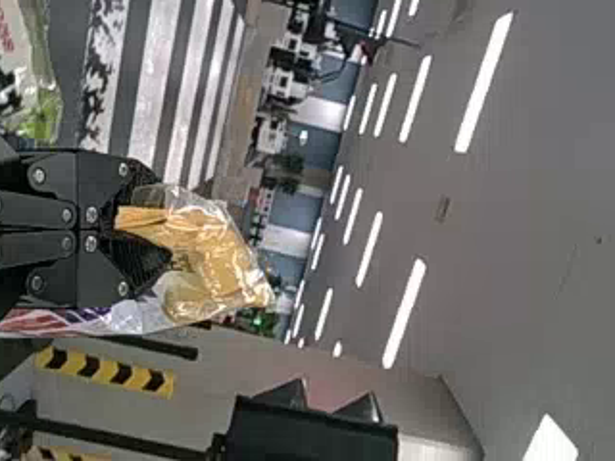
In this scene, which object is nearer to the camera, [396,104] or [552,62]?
[552,62]

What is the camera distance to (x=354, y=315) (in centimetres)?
660.4

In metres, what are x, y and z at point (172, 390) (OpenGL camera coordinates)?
(-0.784, -0.929, -2.397)

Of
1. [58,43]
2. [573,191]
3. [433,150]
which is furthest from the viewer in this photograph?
[433,150]

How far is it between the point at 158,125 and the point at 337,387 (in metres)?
2.475

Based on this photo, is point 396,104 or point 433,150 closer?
point 433,150

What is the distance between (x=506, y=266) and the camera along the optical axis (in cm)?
279.5

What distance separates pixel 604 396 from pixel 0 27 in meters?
2.293

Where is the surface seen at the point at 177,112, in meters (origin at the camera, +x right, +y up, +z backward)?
(-1.200, 1.094, -3.829)

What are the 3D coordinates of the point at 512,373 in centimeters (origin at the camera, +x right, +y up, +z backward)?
(120.1, -84.3, -244.8)

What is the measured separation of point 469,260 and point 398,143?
3.686 metres

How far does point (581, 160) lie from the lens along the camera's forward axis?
7.576ft

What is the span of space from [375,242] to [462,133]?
2.747m

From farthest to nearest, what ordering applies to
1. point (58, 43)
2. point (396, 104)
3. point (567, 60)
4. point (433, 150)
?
point (396, 104) > point (433, 150) > point (567, 60) > point (58, 43)

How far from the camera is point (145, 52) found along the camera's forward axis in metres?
2.782

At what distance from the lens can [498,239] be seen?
2.966 m

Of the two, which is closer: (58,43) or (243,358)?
(58,43)

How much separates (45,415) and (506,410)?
8.863 feet

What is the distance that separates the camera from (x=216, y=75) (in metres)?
4.901

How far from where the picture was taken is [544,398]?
2.137 m

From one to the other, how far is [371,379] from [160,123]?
2628 mm

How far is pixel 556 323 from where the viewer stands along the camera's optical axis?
7.208 feet

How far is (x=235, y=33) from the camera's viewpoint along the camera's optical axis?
5.398 meters
